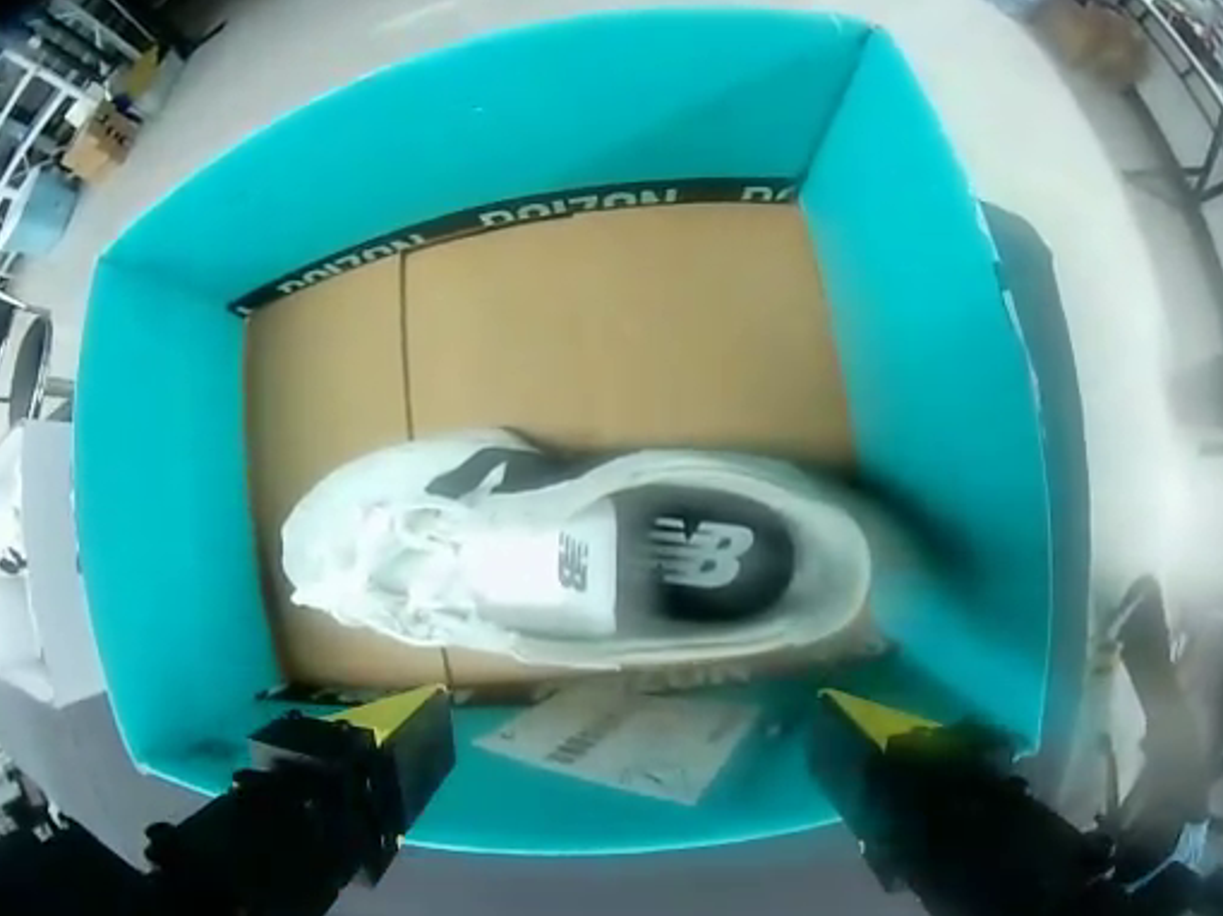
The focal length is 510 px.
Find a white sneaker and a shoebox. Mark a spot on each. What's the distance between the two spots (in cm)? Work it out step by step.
White sneaker: pixel (480, 543), depth ≈ 18.8 cm
Shoebox: pixel (672, 226), depth ≈ 26.5 cm
Gap across the image ≈ 19.7 cm
Depth gap = 26.5 − 18.8 = 7.7 cm
Total distance = √(gap across the image² + depth gap²) = √(19.7² + 7.7²) = 21.2 cm
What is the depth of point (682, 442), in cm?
27.0
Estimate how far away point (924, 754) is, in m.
0.07
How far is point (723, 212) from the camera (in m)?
0.26
